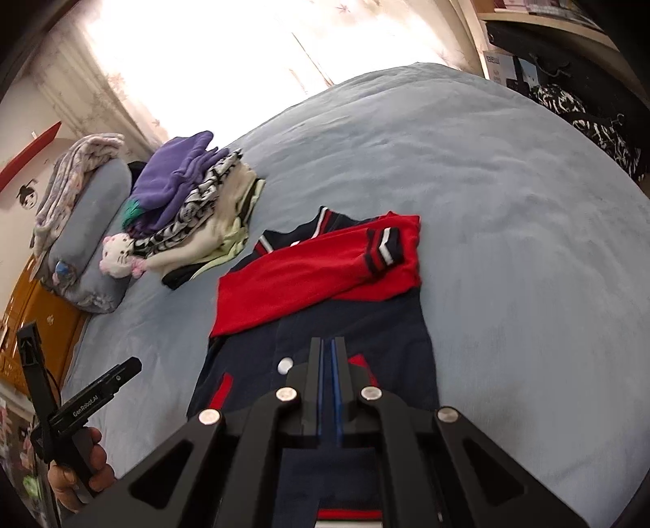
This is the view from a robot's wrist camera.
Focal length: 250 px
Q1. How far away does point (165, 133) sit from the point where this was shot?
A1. 106.7 cm.

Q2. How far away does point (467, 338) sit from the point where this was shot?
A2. 20.2 cm.

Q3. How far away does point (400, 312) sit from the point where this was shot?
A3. 24.7 cm.

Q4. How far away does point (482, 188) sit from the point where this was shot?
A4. 29.2 cm.

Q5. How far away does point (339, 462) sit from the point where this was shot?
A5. 17.2 cm.

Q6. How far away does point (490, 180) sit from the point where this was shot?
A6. 29.3 cm.

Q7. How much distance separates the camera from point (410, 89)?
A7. 57.5 cm.

